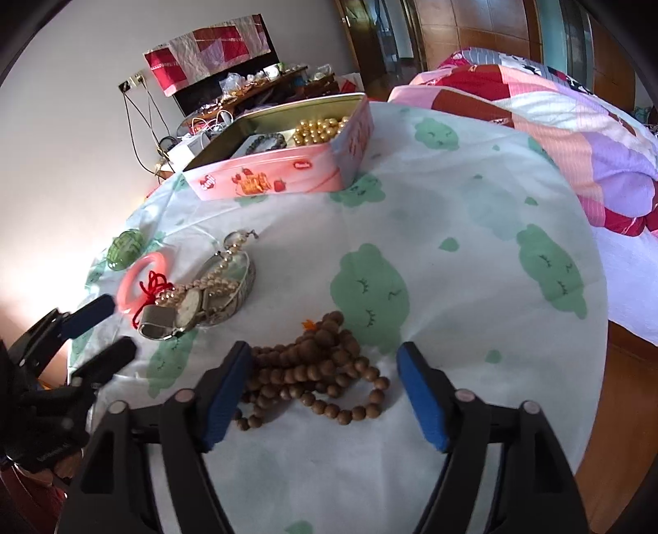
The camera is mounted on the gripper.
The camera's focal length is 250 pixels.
What's the range from the camera to the brown wooden beads located at (316, 369)? Roughly is fine.
approx. 5 inches
depth check: the surface at (288, 495) vs the surface at (465, 130), which is farther
the surface at (465, 130)
camera to the surface at (211, 263) distance pls
Roughly is fine.
approx. 8 inches
Tell me how much more distant the surface at (272, 212) is than the surface at (216, 415). Roughly is fine.
approx. 6 inches
How far off is the surface at (206, 221) from whoever took this picture? Roughly is fine.
approx. 10 inches
Looking at this photo, what's the depth of the surface at (320, 489)? Roughly is fine.
approx. 3 inches
